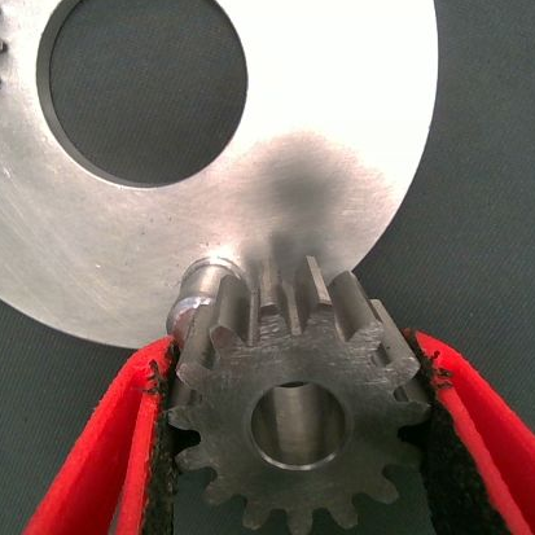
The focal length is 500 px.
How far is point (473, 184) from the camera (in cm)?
12.4
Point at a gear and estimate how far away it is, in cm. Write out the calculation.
Pixel: (288, 365)
Edge pixels: (176, 426), (417, 373)
Apparent size = sqrt((417 - 176)**2 + (426 - 373)**2) = 247 px
Real size ~ 3.8 cm
Depth = focal length * real size / apparent size = 500 * 3.8 / 247 = 7.7 cm
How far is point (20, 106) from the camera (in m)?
0.120
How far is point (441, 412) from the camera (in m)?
0.072
